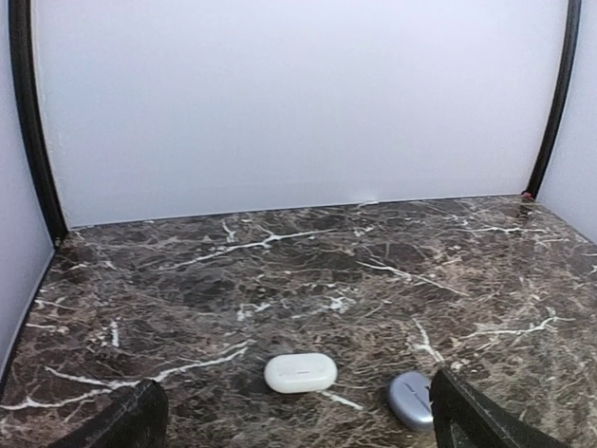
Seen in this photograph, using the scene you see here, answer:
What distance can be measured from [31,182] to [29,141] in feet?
0.23

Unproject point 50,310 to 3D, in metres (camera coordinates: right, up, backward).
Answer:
(-0.313, -0.110, -0.319)

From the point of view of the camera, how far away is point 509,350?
0.32 meters

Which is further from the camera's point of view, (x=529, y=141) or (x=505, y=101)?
(x=529, y=141)

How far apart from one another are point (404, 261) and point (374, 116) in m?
0.28

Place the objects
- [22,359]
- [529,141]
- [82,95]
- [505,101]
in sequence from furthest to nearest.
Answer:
1. [529,141]
2. [505,101]
3. [82,95]
4. [22,359]

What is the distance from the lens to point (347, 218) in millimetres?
571

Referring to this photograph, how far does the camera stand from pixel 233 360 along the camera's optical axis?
0.31 metres

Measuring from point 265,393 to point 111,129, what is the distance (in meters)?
0.45

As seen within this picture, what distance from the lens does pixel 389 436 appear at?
0.24m

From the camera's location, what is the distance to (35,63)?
1.163ft

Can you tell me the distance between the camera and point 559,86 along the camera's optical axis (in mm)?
647

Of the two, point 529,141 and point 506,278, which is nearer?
point 506,278

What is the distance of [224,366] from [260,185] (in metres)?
0.36

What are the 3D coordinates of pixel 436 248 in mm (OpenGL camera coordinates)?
(228, -40, -507)

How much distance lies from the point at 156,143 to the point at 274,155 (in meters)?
0.21

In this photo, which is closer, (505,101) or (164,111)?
(164,111)

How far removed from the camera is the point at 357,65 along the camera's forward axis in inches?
20.33

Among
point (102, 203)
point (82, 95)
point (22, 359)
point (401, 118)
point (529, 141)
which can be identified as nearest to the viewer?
point (22, 359)

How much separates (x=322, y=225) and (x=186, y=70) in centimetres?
33.5

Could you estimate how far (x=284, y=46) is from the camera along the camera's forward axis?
0.47 meters

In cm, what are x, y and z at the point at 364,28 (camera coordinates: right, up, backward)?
(11.5, 33.6, -48.3)

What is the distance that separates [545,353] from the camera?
0.31m
